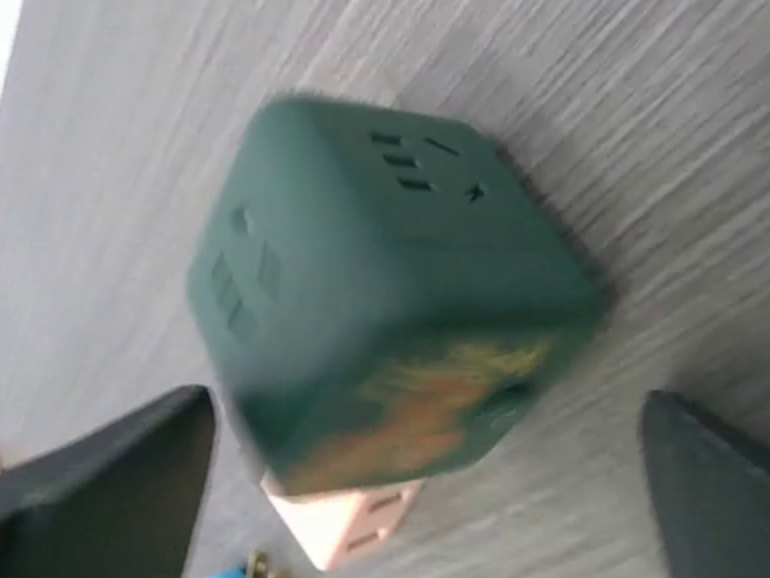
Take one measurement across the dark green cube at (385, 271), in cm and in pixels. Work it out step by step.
Physical span ~ 6.9 cm
Opposite edges: (228, 389), (514, 176)
Span in the image = sqrt((514 - 228)**2 + (389 - 176)**2) = 357 px
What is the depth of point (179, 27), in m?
0.272
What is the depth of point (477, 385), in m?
0.138
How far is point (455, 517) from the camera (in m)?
0.199
